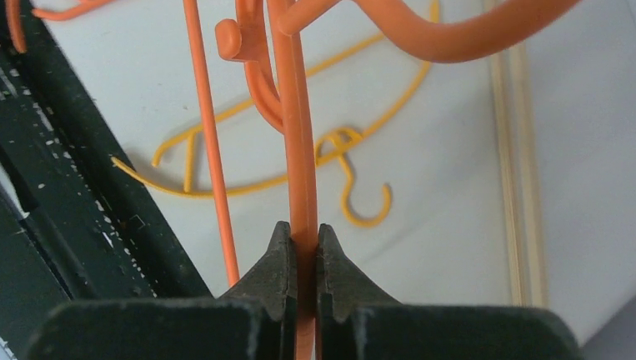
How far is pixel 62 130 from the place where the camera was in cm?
33.0

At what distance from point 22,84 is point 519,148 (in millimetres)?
535

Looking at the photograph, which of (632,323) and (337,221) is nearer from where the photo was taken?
(337,221)

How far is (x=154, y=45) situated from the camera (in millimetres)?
341

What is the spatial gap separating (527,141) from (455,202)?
136 mm

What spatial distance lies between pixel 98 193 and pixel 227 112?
5.58 inches

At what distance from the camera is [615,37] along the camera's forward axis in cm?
52.9

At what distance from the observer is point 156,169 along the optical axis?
338 millimetres

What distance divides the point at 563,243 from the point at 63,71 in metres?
0.620

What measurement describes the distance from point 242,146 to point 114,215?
0.137 m

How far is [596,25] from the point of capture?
0.517 m

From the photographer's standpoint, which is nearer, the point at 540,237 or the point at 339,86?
the point at 339,86

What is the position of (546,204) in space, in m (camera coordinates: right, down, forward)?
(0.305, 0.033, 0.481)

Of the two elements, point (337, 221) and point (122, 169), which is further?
point (337, 221)

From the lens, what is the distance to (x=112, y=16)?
0.331m

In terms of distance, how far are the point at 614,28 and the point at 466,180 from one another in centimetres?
34.4

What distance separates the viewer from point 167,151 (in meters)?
0.341

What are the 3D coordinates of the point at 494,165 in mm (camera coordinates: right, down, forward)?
(223, -18, 455)

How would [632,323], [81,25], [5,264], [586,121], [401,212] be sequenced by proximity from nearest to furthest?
[5,264] < [81,25] < [401,212] < [586,121] < [632,323]

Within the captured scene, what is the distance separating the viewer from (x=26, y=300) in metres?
0.299

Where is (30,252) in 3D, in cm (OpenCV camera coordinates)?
(-24.8, 6.3, 30.1)

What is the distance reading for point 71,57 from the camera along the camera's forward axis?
319 mm

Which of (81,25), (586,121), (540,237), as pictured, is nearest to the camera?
(81,25)
